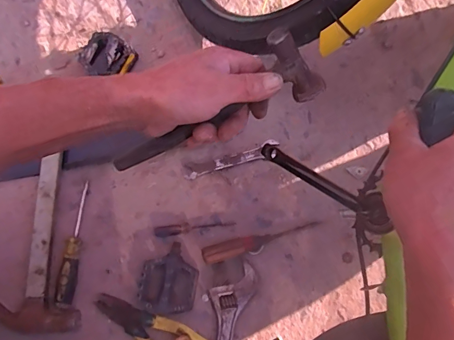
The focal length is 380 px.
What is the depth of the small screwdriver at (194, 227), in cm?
59.6
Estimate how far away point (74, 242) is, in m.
0.561
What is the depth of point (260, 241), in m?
0.574
